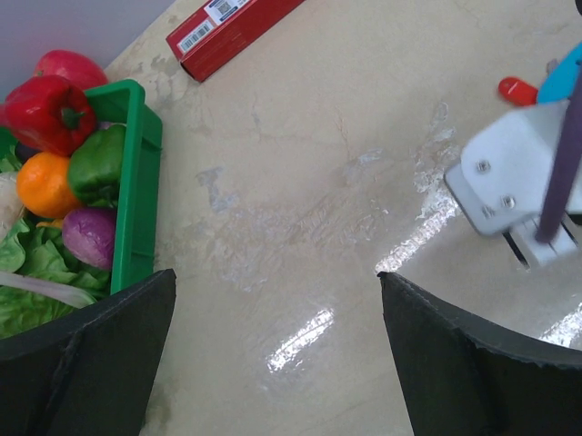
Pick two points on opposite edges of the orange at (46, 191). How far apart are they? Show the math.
Actual size ~ 7.4 cm
Edges: (36, 154), (54, 218)
Apparent size = sqrt((54 - 36)**2 + (218 - 154)**2) = 66 px
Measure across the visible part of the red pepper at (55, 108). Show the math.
Actual size ~ 8.4 cm
Edges: (24, 144), (75, 85)
Apparent size = sqrt((75 - 24)**2 + (144 - 85)**2) = 78 px
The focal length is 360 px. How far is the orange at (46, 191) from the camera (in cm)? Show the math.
Distance from the camera = focal length * actual size / apparent size = 360 * 7.4 / 66 = 40.4 cm
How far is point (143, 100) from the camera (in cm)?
37.6
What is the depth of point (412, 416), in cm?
11.0
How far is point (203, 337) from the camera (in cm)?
35.0
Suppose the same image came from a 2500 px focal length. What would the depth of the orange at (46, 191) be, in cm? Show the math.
Distance from the camera = focal length * actual size / apparent size = 2500 * 7.4 / 66 = 280.3 cm
